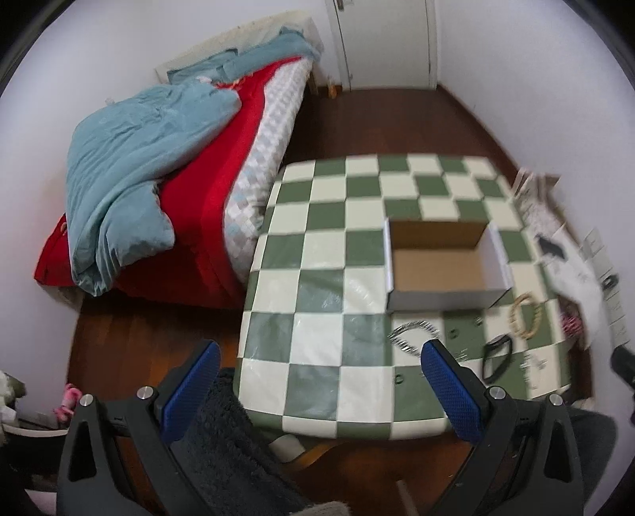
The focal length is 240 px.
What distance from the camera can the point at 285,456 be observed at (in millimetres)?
340

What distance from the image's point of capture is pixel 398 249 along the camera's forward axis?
15.60 inches

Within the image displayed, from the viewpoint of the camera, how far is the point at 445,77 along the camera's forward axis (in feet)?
4.748

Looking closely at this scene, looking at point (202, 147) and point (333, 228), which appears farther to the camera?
point (202, 147)

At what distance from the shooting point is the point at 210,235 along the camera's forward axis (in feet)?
1.603

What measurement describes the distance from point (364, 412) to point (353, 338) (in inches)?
4.31

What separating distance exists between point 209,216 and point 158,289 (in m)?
0.385

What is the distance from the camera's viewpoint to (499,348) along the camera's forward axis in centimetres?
28.1

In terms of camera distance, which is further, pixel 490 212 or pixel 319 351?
pixel 490 212

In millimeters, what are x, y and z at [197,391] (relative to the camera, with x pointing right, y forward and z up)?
(-48, 80, -49)

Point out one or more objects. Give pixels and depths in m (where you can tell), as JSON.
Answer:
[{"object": "bed", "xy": [206, 191], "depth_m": 0.512}, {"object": "green-and-cream checked table", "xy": [318, 286], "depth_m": 0.394}, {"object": "blue blanket", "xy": [135, 159], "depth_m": 0.494}, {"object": "bead bracelet", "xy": [526, 310]}, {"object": "black band", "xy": [496, 357]}, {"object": "open box", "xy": [443, 266], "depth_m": 0.367}]

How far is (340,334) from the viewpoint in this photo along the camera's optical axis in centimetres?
34.8

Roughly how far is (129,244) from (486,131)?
6.271 feet

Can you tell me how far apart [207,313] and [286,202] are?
66.9cm

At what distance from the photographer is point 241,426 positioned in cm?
26.7

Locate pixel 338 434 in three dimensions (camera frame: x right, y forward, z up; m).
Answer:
(0.026, 0.276, -0.223)

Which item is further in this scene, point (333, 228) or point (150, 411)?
point (333, 228)

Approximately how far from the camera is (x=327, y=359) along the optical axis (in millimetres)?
332
